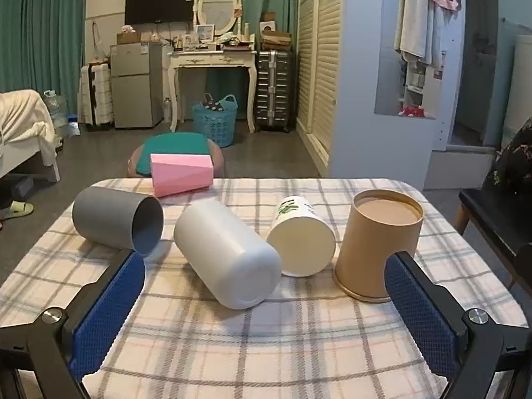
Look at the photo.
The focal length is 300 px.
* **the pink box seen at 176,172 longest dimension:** 9.8 cm
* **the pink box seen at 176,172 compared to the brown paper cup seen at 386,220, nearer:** the brown paper cup
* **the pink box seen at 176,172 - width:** 5.9 cm
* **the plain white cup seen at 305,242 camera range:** 29.2 cm
